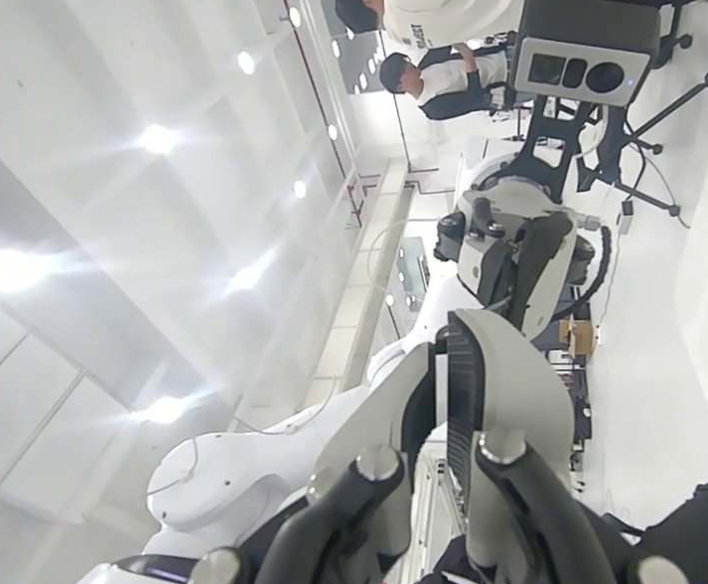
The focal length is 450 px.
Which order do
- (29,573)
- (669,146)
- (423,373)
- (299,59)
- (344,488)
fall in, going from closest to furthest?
(344,488)
(423,373)
(669,146)
(29,573)
(299,59)

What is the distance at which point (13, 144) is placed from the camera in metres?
3.65

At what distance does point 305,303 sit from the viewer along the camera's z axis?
5529mm

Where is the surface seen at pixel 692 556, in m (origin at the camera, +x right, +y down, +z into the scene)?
(0.666, 0.523, 0.709)

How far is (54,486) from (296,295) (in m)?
2.73

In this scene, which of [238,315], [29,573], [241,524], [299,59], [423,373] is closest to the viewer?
[423,373]

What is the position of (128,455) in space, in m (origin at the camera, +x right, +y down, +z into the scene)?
(-1.899, 1.460, 4.163)

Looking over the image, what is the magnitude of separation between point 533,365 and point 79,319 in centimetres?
466.1

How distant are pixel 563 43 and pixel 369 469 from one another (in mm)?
224

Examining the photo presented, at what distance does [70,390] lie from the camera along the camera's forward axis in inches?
159.43

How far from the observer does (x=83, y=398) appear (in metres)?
4.11

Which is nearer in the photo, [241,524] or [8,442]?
[241,524]

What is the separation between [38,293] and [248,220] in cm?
190.9

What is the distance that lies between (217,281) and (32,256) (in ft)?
4.46

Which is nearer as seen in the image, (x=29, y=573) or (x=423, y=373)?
(x=423, y=373)

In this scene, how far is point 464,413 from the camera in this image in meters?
0.10

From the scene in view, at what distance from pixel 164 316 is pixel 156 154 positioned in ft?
4.59

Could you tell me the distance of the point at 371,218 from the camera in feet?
21.59

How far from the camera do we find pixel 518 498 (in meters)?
0.07

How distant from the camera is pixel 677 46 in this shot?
82.42 inches

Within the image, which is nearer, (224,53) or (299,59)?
(224,53)

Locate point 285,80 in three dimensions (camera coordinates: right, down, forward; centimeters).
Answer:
(-71.4, -244.6, 579.5)

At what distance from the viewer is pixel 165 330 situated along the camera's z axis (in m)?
4.25
